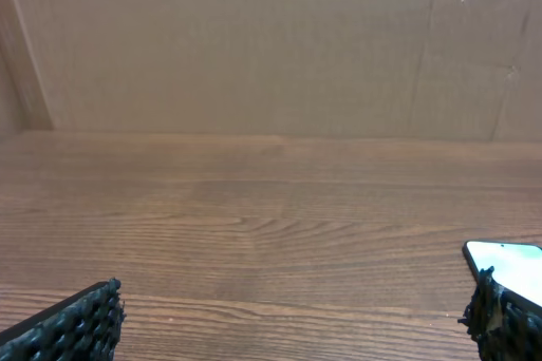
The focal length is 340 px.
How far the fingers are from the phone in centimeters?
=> 31.8
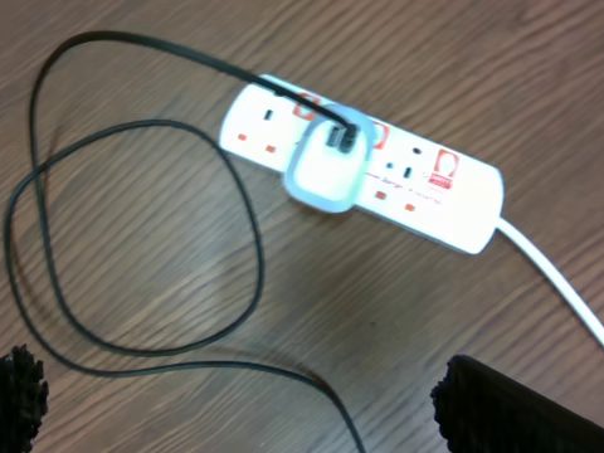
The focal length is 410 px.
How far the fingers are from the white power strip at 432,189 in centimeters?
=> 24.0
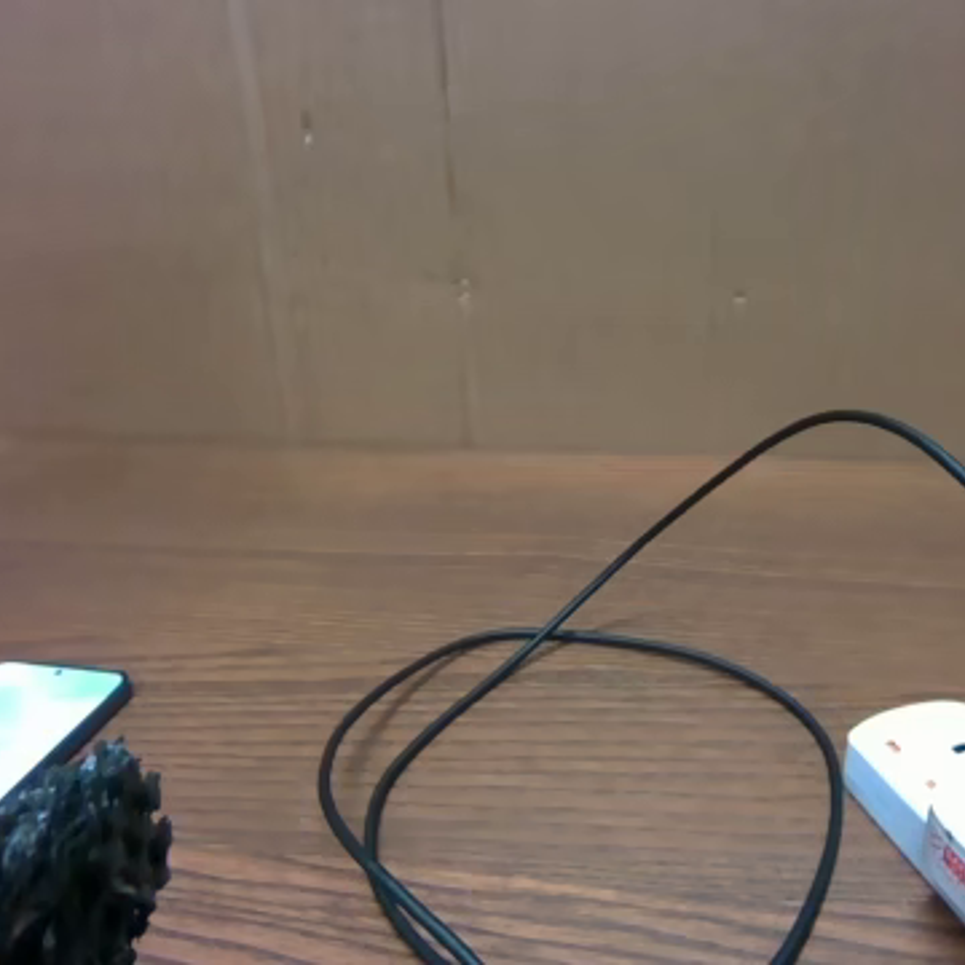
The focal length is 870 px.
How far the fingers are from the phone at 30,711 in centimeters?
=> 38.2
